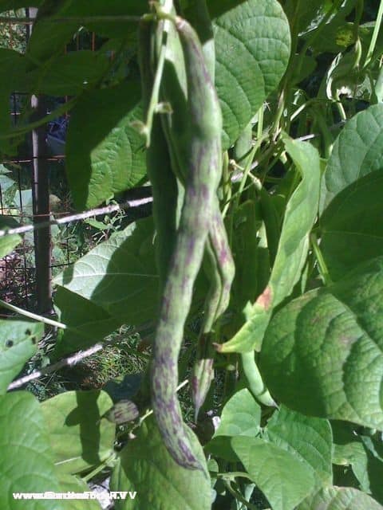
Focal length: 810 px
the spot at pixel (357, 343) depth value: 14.3 in
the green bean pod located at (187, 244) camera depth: 11.4 in
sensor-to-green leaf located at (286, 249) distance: 14.6 in
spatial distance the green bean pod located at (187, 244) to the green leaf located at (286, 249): 3.7 in
